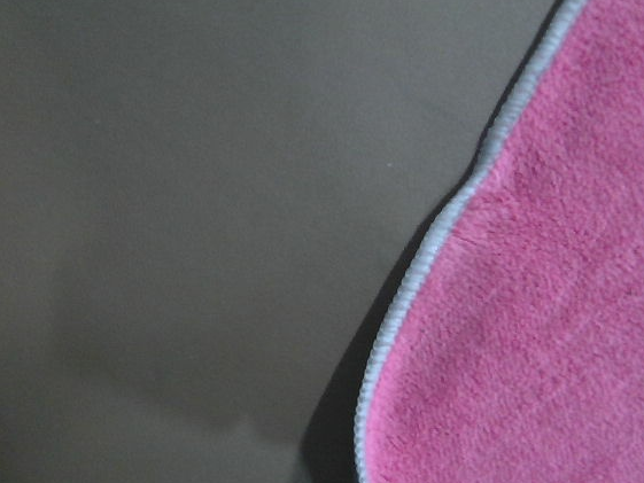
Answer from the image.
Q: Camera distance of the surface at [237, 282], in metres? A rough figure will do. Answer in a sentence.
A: The distance between the lens and the surface at [237, 282] is 0.17 meters.
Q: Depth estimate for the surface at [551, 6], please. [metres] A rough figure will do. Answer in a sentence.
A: From the look of it, the surface at [551, 6] is 0.17 meters from the camera.
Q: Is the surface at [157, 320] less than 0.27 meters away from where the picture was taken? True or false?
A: true
